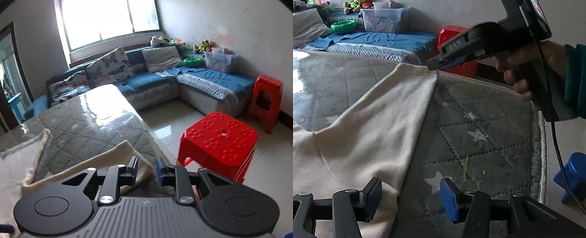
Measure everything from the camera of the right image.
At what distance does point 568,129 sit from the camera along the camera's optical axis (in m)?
1.589

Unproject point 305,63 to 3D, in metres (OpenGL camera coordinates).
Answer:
(-0.310, 0.137, -0.414)

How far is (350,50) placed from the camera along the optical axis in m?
1.527

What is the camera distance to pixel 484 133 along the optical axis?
25.6 cm

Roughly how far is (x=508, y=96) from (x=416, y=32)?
1822mm

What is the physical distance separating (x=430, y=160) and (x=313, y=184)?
11.6 cm

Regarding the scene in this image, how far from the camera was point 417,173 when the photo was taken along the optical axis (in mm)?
193

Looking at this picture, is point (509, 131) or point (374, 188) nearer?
point (374, 188)

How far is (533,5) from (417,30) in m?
1.958

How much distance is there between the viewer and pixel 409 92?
316 millimetres

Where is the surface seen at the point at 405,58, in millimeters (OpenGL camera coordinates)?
(-231, 431, -1440)

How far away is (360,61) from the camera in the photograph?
42.6 centimetres

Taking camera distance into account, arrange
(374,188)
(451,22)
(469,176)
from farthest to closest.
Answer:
(451,22) > (469,176) > (374,188)

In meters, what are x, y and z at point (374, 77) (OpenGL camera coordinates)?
(-0.115, 0.076, -0.364)

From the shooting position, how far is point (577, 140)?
58.30 inches

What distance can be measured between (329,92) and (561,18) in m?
1.977

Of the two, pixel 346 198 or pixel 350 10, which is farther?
pixel 350 10

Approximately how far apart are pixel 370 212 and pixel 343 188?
3.14 inches

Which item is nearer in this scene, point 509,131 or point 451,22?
point 509,131

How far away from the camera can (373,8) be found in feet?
5.958

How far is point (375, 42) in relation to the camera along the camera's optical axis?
159.7cm

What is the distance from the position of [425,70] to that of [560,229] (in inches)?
14.41

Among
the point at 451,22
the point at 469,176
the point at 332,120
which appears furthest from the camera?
the point at 451,22
